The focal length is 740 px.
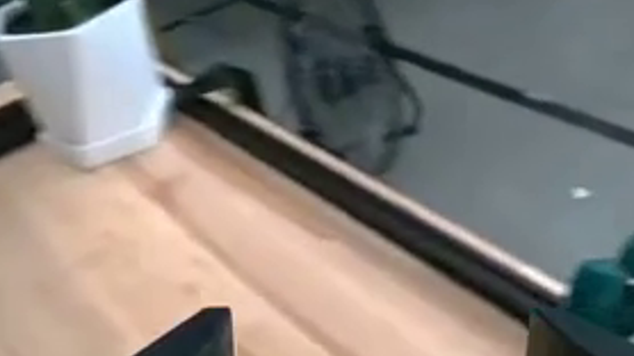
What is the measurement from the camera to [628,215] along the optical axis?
1777 millimetres

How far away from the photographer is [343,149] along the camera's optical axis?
6.209ft

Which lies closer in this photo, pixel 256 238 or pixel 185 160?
pixel 256 238

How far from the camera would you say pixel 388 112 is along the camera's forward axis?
205.9 cm

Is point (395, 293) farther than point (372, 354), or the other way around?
point (395, 293)

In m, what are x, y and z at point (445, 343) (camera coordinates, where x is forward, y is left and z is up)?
(0.447, -0.079, -0.101)

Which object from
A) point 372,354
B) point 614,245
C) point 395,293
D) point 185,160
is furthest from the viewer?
point 614,245

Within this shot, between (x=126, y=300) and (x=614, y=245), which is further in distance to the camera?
(x=614, y=245)

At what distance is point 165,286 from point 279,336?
109 millimetres

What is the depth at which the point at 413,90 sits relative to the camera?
8.059 ft

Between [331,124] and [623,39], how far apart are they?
1223 millimetres

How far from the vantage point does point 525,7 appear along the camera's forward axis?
2828 mm

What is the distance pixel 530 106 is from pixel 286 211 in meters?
1.82

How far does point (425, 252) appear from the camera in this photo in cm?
50.6

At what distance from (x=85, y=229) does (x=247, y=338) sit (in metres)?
0.21

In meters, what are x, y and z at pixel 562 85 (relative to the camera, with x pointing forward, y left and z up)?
(2.325, -0.774, 0.289)

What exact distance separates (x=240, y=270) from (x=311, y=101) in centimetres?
128.4

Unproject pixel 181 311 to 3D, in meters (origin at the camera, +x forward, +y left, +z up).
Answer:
(0.515, 0.095, -0.094)

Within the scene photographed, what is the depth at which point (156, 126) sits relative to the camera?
0.71 metres

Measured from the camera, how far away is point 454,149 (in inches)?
84.40

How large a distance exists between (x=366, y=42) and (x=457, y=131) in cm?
43.1

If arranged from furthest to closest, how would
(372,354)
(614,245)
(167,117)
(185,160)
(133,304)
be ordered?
(614,245), (167,117), (185,160), (133,304), (372,354)

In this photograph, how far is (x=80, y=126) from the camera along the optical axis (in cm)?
67.7
